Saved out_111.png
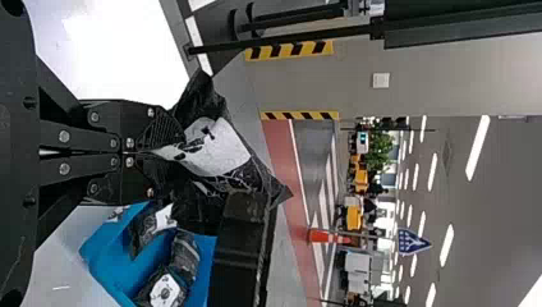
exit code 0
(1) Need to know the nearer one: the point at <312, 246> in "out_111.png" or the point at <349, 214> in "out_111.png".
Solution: point at <312, 246> in "out_111.png"
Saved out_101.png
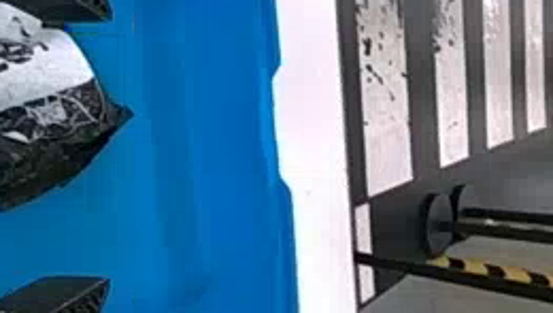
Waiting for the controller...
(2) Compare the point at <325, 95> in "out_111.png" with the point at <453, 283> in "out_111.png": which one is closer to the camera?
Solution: point at <325, 95> in "out_111.png"
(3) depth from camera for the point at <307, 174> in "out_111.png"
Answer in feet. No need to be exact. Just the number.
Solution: 15
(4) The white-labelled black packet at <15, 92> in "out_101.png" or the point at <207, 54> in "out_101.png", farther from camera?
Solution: point at <207, 54> in "out_101.png"
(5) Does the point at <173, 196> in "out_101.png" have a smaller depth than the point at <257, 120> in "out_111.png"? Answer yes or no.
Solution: Yes
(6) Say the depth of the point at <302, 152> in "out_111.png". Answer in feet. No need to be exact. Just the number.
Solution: 14
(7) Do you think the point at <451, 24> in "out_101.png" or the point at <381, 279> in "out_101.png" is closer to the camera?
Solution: point at <381, 279> in "out_101.png"
